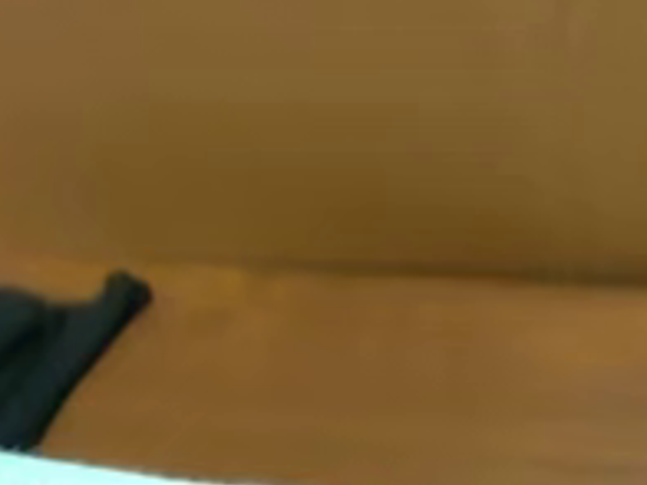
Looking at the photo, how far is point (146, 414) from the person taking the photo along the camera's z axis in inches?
35.49

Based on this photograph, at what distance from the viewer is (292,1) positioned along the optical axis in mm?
748

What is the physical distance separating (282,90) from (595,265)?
277 millimetres

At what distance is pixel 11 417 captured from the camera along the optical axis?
36.87 inches

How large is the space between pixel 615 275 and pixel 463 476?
21.2cm

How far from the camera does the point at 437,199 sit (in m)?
0.843

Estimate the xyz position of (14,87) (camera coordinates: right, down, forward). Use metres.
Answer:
(-0.240, -0.122, 0.921)

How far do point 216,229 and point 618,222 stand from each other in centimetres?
36.2

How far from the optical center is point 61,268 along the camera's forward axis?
3.545 feet

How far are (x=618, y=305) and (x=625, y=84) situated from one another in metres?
0.196

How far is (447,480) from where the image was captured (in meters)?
0.754

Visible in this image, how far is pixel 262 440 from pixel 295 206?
19.7 centimetres

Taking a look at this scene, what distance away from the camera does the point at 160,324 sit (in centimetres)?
97.3

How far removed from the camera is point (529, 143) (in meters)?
0.765

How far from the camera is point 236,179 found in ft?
2.989

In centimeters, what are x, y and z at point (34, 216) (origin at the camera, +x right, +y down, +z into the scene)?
(-26.0, -2.2, 105.4)

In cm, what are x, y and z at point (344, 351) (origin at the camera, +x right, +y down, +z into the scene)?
(2.0, 8.9, 87.7)
